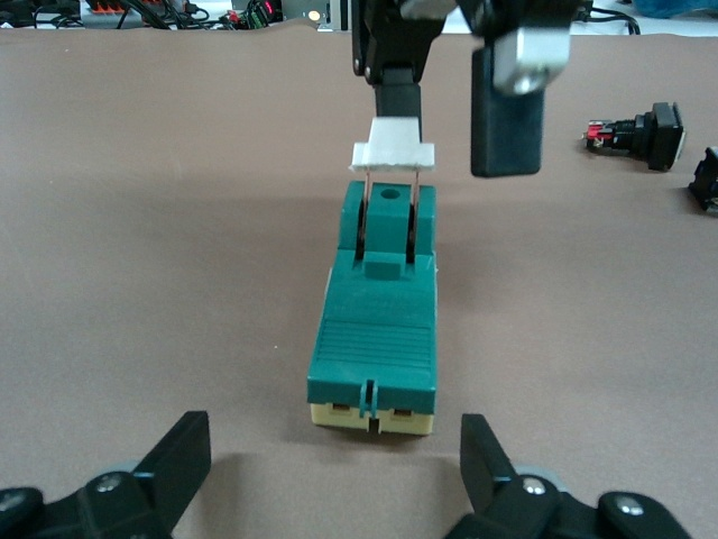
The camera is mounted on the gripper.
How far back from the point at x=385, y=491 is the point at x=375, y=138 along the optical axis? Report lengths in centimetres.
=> Approx. 7.0 cm
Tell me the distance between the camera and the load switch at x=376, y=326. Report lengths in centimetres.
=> Approx. 16.0 cm
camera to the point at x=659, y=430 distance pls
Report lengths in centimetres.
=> Approx. 16.0 cm
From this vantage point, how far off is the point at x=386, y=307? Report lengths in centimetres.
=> Approx. 16.7 cm
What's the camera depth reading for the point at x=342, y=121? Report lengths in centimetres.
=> Approx. 38.1 cm
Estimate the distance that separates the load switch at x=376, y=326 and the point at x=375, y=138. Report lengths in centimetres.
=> Approx. 10.1 cm
